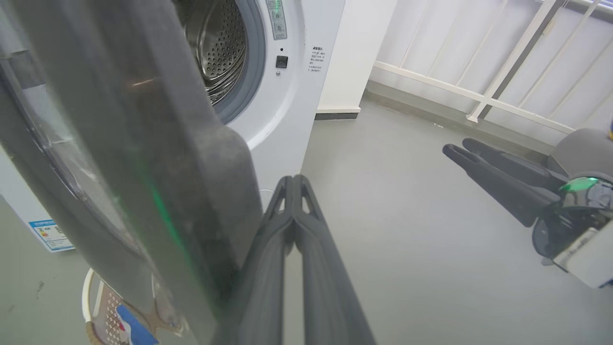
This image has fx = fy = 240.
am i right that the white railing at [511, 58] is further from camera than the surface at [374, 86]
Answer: No.
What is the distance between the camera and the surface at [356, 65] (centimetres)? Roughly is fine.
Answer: 122 centimetres.
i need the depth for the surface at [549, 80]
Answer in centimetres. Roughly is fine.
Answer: 124 centimetres.
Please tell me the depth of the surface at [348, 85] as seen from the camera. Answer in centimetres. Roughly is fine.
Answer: 128 centimetres.
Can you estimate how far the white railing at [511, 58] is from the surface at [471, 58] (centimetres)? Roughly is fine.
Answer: 21 centimetres.
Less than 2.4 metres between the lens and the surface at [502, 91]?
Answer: Yes.
